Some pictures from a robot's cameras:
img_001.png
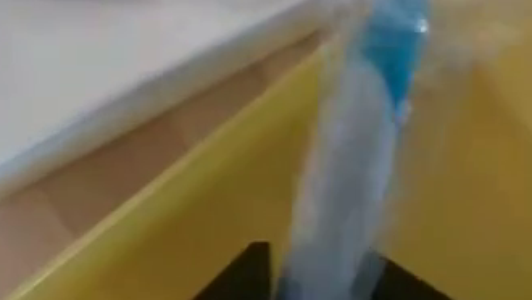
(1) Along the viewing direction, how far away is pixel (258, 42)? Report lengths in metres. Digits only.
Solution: 0.162
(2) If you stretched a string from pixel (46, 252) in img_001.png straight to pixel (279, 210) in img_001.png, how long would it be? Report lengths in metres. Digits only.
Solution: 0.078
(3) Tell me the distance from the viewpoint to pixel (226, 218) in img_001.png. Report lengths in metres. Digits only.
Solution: 0.168
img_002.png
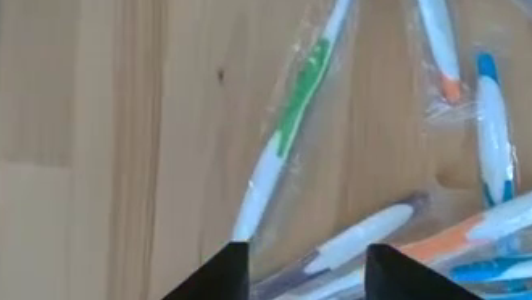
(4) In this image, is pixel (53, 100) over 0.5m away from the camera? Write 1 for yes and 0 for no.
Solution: 0
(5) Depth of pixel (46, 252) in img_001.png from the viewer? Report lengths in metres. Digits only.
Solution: 0.169
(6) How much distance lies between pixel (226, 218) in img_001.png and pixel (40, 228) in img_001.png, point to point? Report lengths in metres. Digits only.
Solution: 0.061
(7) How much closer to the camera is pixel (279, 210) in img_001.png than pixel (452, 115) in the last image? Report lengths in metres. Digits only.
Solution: 0.088
